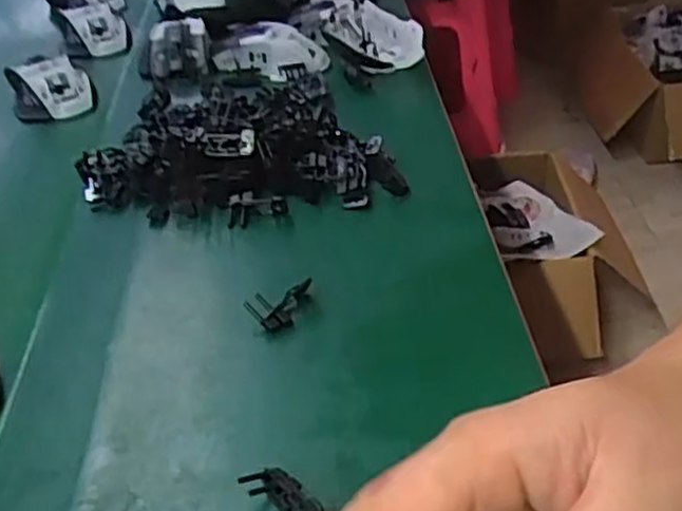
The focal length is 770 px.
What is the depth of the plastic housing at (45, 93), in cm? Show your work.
Edge pixels: (11, 87), (95, 88)
True span ≈ 7.6 cm
Span in the image = √((95 - 11)² + (88 - 87)²) = 84 px
Distance from the camera = focal length · true span / span in the image = 770 · 7.6 / 84 = 69.7 cm
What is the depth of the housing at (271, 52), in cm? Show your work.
Edge pixels: (213, 44), (330, 63)
True span ≈ 11.3 cm
Span in the image = √((330 - 213)² + (63 - 44)²) = 119 px
Distance from the camera = focal length · true span / span in the image = 770 · 11.3 / 119 = 73.1 cm
